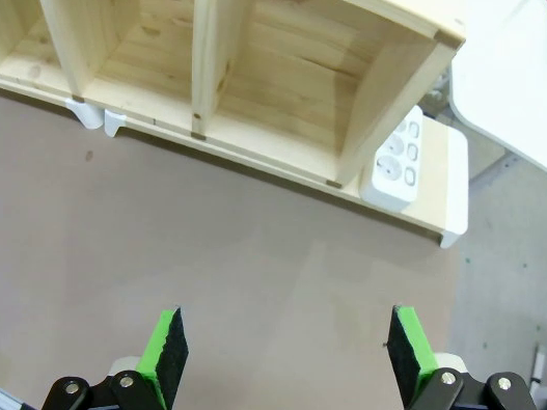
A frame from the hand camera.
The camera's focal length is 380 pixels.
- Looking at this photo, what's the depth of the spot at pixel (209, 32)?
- approx. 32.2 cm
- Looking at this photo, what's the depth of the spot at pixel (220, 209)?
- approx. 51.6 cm
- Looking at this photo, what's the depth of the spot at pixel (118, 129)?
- approx. 53.1 cm
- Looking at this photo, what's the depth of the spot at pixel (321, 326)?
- approx. 48.1 cm
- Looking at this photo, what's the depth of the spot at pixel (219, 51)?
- approx. 37.8 cm
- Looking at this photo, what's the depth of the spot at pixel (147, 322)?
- approx. 44.0 cm
